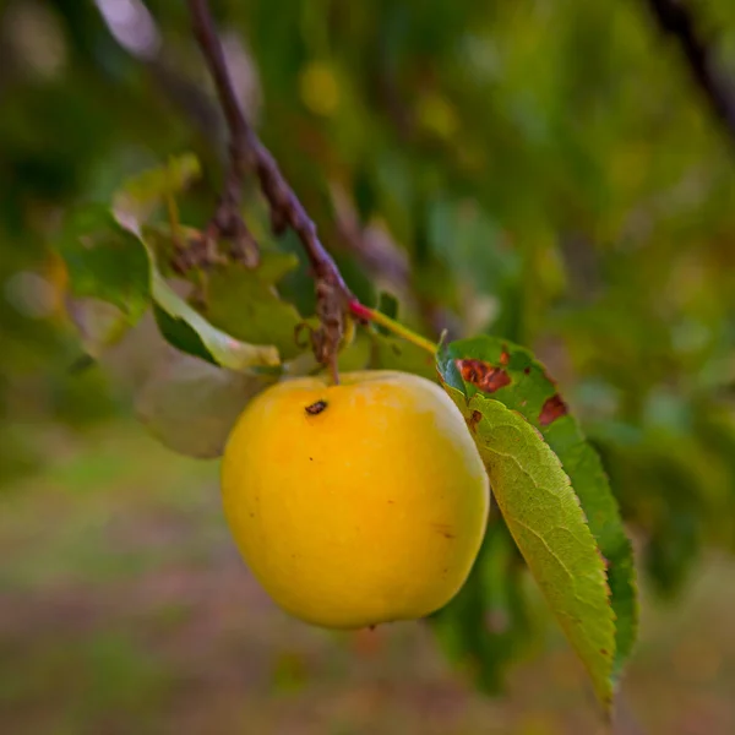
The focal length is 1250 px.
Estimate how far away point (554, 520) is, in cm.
28.3
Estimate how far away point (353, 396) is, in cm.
32.0
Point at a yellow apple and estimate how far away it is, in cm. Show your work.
Position in the image: (357, 496)
Edges: (232, 433), (472, 560)
Apparent span = √((472 − 232)² + (560 − 433)²) = 272 px
Physical span ≈ 6.9 cm
Distance = focal length × physical span / apparent span = 1250 × 6.9 / 272 = 31.7 cm
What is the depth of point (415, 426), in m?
0.316
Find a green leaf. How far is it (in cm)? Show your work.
Position in the image: (571, 451)
Edges: (485, 336), (635, 640)
Apparent span = √((635 − 485)² + (640 − 336)²) = 339 px
Physical span ≈ 8.4 cm
Distance = focal length × physical span / apparent span = 1250 × 8.4 / 339 = 31.0 cm
